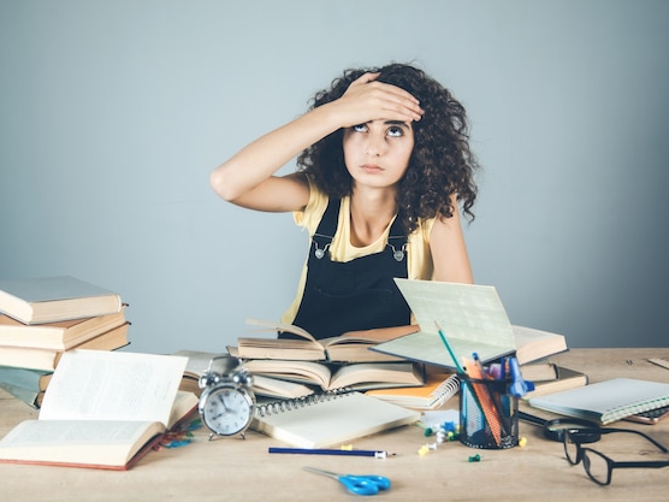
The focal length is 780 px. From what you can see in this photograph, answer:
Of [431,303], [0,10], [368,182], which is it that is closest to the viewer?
[431,303]

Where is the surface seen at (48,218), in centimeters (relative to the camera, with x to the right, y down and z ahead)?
(-107, -12, 292)

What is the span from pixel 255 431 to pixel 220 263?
69.2 inches

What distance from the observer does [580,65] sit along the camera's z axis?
2.95 meters

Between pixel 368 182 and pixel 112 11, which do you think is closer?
pixel 368 182

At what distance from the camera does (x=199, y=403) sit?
125 centimetres

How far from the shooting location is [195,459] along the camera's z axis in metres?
1.18

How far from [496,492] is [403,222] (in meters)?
1.27

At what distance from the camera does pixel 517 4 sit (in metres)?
2.94

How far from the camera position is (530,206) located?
3.00 metres

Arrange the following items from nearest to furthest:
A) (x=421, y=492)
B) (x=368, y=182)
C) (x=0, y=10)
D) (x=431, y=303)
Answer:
1. (x=421, y=492)
2. (x=431, y=303)
3. (x=368, y=182)
4. (x=0, y=10)

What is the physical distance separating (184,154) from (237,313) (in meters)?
0.65

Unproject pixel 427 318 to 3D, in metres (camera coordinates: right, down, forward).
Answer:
(0.18, 0.13, 1.55)

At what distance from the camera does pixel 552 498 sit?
105 cm

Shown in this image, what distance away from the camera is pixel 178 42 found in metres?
2.92

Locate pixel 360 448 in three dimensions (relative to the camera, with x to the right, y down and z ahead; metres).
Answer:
(0.04, 0.31, 1.23)

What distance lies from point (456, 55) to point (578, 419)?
1888mm

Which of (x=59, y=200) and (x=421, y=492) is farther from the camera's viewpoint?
(x=59, y=200)

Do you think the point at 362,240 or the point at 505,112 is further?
the point at 505,112

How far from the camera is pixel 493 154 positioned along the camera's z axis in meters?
2.97

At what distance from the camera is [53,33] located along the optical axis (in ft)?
9.42

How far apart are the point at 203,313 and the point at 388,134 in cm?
124

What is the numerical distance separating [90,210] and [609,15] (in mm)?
2078
